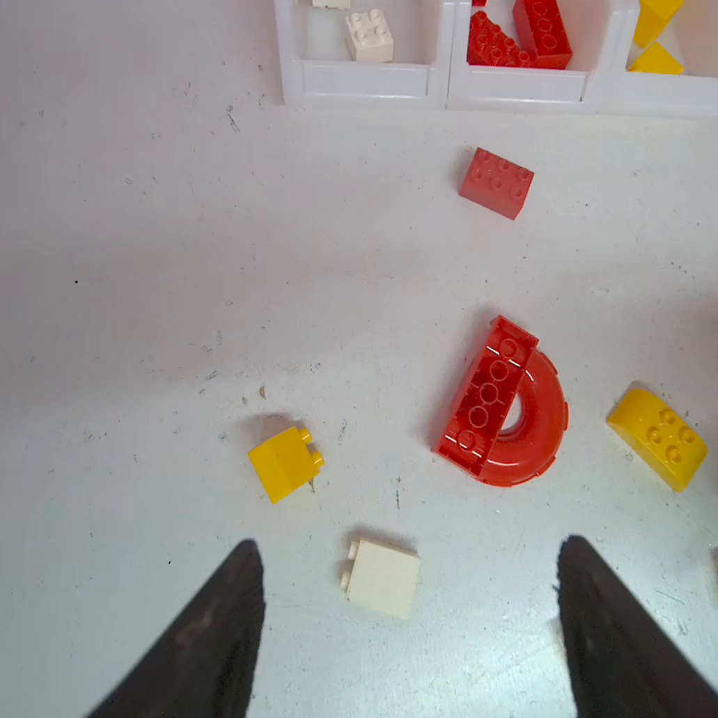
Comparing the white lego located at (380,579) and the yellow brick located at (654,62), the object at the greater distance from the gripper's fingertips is the yellow brick.
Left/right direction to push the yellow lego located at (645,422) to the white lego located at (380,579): left.
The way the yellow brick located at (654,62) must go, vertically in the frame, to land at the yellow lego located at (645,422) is down.
